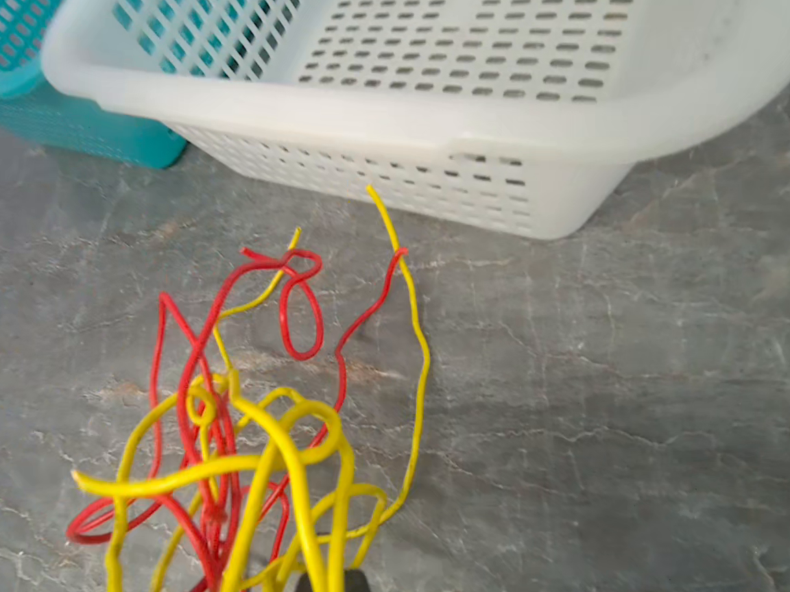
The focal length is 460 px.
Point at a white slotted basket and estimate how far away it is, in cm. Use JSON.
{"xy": [474, 75], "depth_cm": 23.9}
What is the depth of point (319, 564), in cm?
8.0
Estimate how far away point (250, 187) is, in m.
0.286
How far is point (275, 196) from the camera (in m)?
0.274
